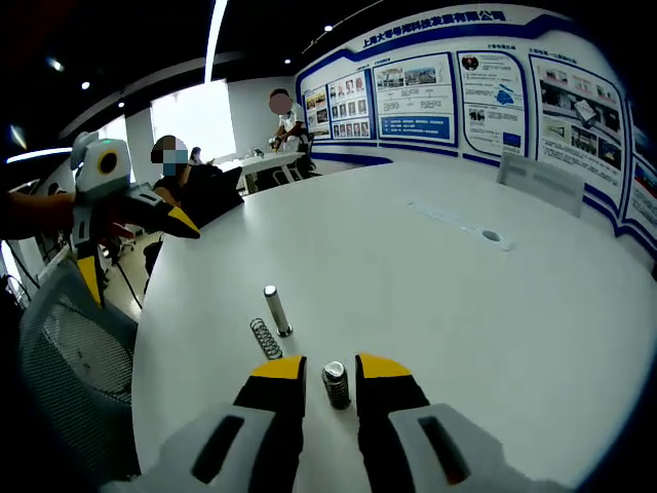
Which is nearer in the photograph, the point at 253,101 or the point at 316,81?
the point at 316,81

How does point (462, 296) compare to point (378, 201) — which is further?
point (378, 201)

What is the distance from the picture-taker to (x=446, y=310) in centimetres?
20.8

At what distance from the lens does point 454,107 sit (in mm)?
1510

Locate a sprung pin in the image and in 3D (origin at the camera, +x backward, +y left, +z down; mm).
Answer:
(335, 384), at (-108, -2, 75)

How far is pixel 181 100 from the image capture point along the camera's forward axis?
264.3 centimetres

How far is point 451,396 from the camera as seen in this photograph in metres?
0.127

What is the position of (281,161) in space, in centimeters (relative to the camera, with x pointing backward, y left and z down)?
(-200.9, 51.0, -93.4)

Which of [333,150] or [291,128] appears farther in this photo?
[333,150]

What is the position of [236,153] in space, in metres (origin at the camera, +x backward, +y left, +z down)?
(-3.786, 1.958, -2.060)

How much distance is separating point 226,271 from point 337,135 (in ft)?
11.933

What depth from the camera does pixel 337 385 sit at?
0.360 feet

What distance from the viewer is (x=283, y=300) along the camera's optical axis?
0.252 m

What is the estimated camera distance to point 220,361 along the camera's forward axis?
177 mm

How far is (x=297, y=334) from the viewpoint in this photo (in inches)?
8.11

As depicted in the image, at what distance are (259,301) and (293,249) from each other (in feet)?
0.408

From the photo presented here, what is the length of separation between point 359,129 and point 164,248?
3.111 metres

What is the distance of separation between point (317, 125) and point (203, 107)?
2403 millimetres
